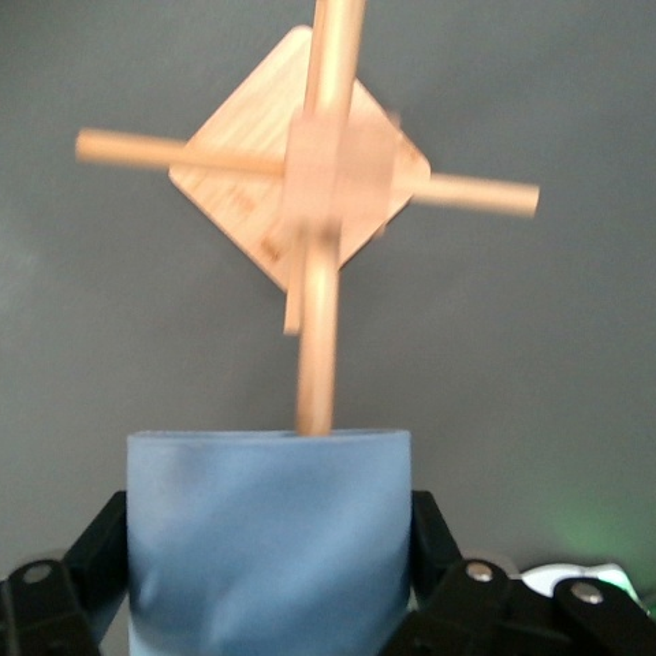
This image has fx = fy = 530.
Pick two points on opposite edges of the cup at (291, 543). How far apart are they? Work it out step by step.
True span ≈ 6.8 cm
Endpoints: (127, 543), (409, 543)
Apparent span = 409 − 127 = 282 px
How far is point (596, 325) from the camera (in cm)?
48.8
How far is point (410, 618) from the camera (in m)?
0.089
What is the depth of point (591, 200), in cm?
45.6
